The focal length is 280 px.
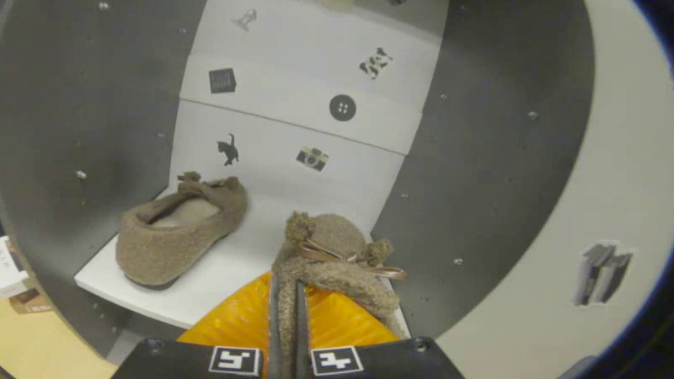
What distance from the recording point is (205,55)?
30.4cm

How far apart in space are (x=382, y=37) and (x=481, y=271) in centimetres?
35.2

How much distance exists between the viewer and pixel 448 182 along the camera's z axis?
29.6 cm

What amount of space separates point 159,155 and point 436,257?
37.6 centimetres

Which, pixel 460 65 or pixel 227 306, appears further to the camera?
pixel 460 65

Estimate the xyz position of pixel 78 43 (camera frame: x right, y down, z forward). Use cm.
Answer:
(-17.8, -12.1, 10.2)

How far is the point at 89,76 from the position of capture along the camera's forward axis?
132 millimetres

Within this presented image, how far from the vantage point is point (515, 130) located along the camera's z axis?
0.664ft

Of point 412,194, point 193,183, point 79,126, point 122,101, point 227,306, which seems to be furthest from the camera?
point 412,194

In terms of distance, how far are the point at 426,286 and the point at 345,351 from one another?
0.23m

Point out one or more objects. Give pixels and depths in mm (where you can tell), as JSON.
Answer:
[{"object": "pale round desk", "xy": [14, 340]}, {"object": "small box", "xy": [2, 267]}, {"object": "shelf", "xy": [132, 285], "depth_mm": 197}, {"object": "cabinet door", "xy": [612, 197]}, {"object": "shoe cabinet", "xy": [74, 113], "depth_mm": 131}]

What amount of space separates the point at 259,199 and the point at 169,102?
0.21 m

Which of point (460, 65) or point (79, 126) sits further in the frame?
point (460, 65)

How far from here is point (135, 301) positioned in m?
0.18

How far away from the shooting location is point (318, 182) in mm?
414

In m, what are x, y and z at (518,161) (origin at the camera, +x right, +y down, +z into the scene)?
(0.156, -0.024, 0.196)

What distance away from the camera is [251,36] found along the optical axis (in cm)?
30.6

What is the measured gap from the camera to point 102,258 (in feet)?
0.67
